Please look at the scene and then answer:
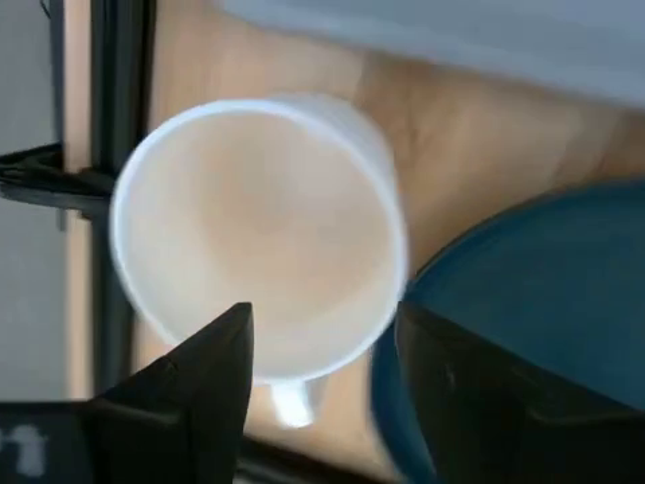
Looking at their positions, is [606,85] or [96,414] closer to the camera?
[96,414]

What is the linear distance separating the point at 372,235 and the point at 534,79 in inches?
3.60

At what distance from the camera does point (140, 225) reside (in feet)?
0.43

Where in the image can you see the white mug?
[261, 256]

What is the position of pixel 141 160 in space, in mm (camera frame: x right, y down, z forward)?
(-50, -22, 116)

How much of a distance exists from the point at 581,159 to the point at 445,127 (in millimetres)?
55

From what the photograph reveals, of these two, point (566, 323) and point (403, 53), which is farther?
point (566, 323)

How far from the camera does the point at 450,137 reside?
18.8 centimetres

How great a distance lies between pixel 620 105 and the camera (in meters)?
0.17

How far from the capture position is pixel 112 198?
195 millimetres

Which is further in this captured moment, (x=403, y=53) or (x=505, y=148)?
(x=505, y=148)

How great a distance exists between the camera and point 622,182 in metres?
0.16

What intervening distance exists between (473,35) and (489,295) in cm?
10.5

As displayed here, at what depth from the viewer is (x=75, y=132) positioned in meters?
0.20

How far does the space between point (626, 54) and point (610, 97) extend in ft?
0.07

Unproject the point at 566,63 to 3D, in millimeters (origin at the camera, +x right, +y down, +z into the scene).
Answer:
(82, -60, 154)

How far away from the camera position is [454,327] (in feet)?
0.30

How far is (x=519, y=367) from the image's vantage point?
7.3 cm
